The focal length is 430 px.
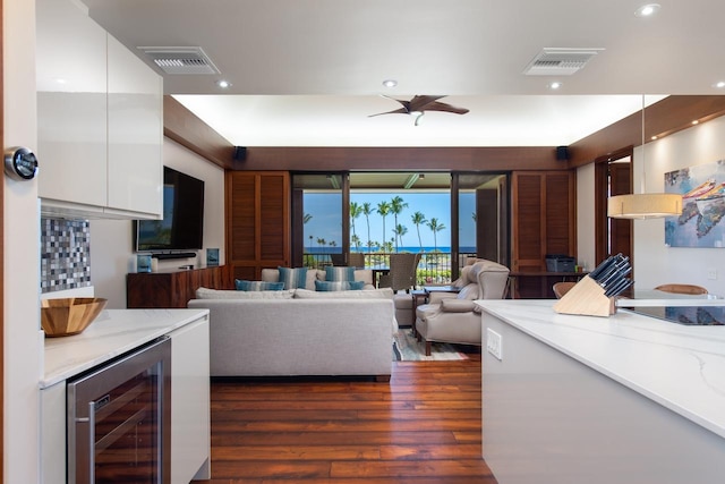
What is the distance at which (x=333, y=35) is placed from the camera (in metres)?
2.66

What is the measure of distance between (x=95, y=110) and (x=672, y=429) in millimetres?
2188

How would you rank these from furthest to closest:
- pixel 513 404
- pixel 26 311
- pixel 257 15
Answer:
1. pixel 257 15
2. pixel 513 404
3. pixel 26 311

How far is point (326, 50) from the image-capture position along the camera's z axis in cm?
286

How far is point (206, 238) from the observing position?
19.8 feet

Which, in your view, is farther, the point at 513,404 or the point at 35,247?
the point at 513,404

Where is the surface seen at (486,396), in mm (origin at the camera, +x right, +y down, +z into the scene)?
(659, 819, 2264)

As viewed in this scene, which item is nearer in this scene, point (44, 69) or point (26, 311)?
point (26, 311)

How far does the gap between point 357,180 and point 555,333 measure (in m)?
9.38

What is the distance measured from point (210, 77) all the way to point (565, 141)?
564cm

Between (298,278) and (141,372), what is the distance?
438 cm

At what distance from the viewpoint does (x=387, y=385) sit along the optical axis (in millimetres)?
3693

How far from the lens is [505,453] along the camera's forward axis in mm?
1993

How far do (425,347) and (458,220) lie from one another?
110 inches

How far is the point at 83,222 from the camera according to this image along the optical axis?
248cm

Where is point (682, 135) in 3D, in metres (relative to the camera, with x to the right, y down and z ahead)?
(3.31, -1.10, 4.40)

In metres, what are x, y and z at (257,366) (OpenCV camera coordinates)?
(-0.92, 1.09, 3.73)

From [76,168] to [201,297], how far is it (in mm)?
2323

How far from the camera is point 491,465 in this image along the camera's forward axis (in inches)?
87.3

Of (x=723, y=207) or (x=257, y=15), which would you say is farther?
(x=723, y=207)

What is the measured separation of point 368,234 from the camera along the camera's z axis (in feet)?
38.9

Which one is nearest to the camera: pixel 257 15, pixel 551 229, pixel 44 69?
pixel 44 69

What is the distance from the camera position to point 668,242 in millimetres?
4516
